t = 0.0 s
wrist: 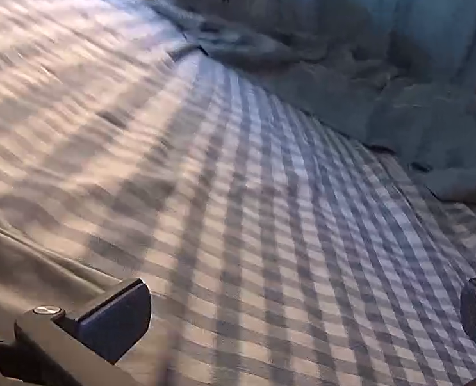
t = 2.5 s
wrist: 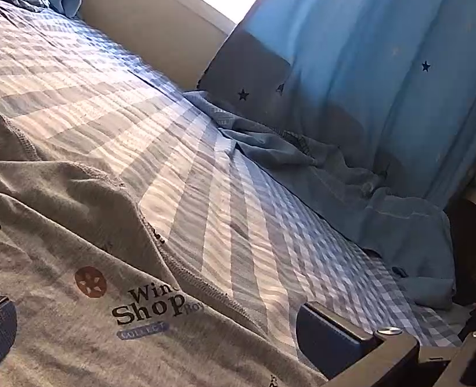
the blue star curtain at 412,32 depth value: 53.3 inches
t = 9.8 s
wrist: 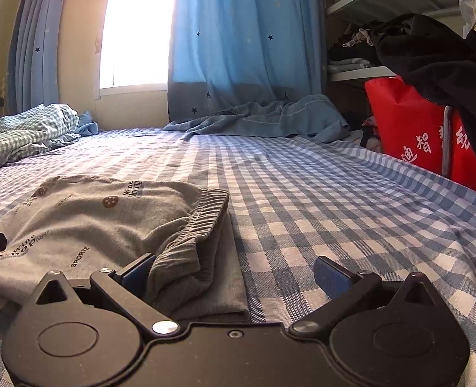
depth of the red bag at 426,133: 15.3 inches
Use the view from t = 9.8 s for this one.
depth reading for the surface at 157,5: 44.8 inches
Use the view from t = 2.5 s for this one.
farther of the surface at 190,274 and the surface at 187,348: the surface at 190,274
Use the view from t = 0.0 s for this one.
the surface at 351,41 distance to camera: 51.7 inches
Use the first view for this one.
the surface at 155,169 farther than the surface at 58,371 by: 12.0 inches
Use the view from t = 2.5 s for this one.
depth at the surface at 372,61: 54.8 inches
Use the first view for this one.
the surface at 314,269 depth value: 14.4 inches
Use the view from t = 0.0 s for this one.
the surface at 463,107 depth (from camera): 41.8 inches
